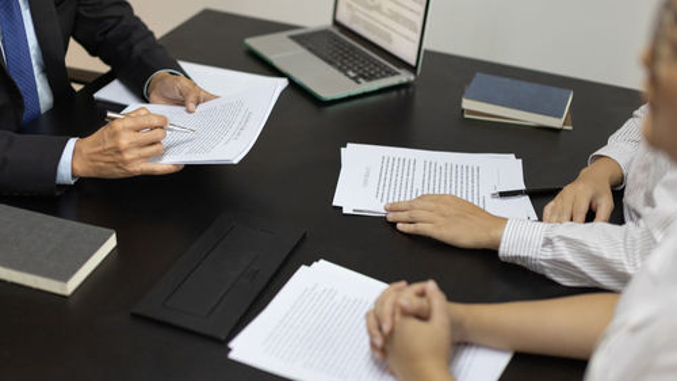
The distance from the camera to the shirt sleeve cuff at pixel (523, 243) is 1.55 m.
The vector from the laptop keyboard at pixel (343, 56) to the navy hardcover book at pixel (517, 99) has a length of 0.36 m.
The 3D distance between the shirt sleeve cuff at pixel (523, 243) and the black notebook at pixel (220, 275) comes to 0.43 m.
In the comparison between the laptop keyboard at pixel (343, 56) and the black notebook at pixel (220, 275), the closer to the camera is the black notebook.
